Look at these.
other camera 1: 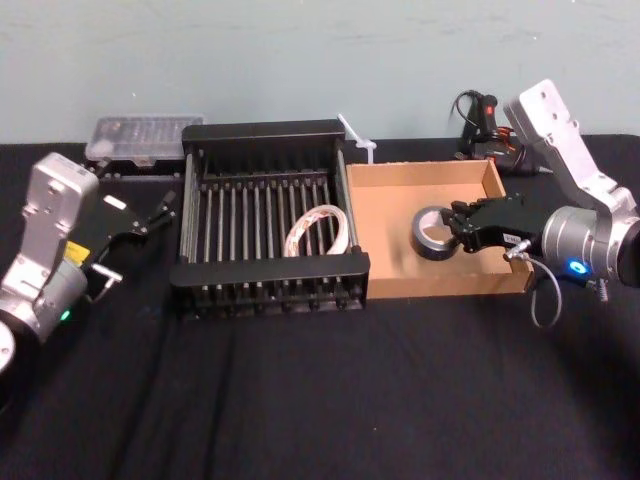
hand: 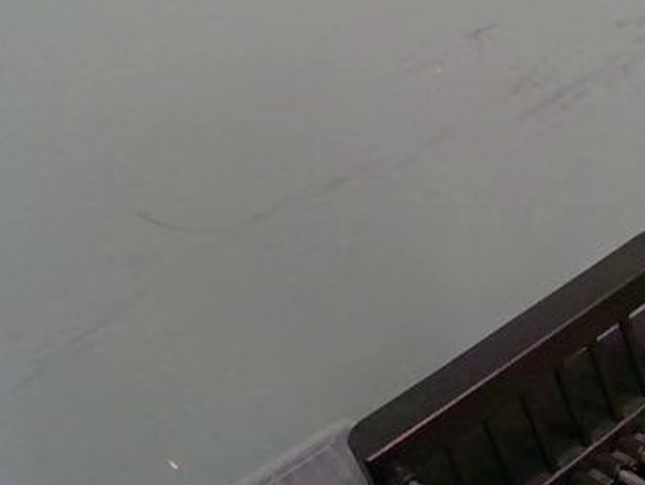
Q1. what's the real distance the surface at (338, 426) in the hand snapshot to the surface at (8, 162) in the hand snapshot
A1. 27.4 centimeters.

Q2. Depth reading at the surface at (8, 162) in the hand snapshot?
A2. 39.9 centimeters.

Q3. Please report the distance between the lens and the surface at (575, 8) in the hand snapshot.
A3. 46.9 centimeters.

